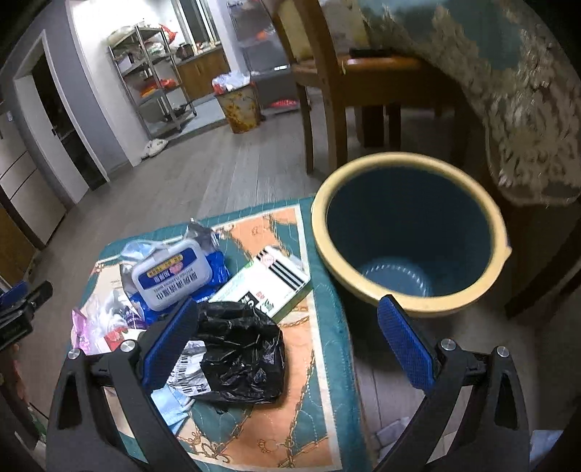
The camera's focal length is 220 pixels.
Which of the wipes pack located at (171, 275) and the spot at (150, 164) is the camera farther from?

Comparing the spot at (150, 164) and the wipes pack located at (171, 275), the more distant object is the spot at (150, 164).

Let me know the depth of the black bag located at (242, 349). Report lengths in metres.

The depth of the black bag located at (242, 349) is 0.173 m.

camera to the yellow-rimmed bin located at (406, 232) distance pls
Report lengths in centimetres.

In this image, the depth of the yellow-rimmed bin located at (406, 232) is roughly 40.0 cm.

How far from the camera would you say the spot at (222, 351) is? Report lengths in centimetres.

The estimated depth of the spot at (222, 351) from the camera is 17.0 cm.

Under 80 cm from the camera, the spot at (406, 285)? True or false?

True.

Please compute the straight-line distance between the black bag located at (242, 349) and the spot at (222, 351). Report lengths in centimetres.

The spot at (222, 351) lies at a distance from the black bag located at (242, 349) of about 1.8 cm.

